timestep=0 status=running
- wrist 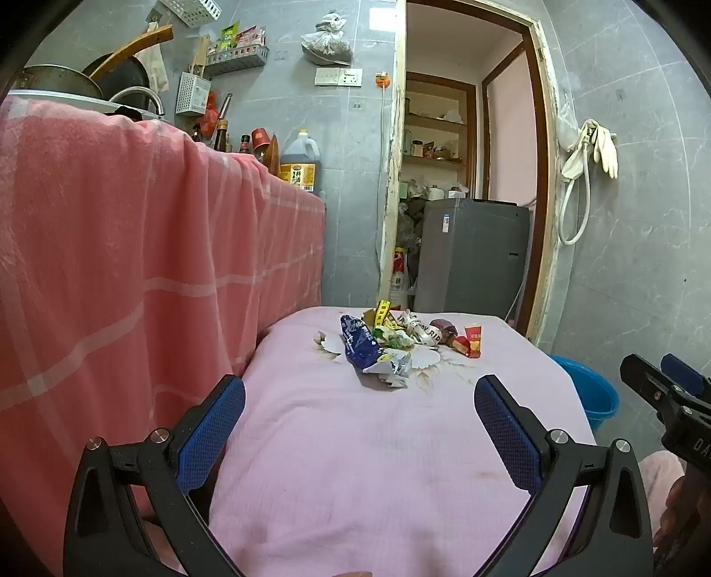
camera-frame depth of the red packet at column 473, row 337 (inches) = 14
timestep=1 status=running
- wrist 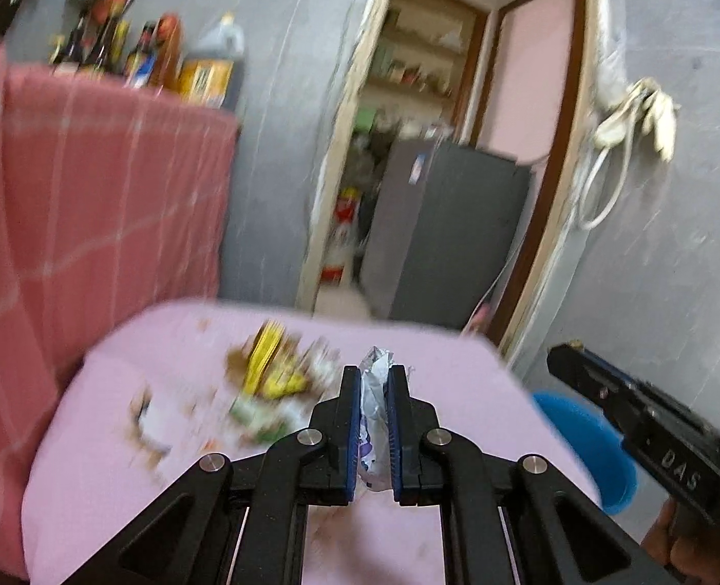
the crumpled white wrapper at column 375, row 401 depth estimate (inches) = 5
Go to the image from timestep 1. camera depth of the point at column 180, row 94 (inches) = 19
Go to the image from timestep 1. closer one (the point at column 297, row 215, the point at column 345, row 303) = point at column 297, row 215
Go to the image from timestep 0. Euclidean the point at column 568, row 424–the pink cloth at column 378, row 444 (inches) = 9
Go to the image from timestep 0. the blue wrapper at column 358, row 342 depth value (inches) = 15
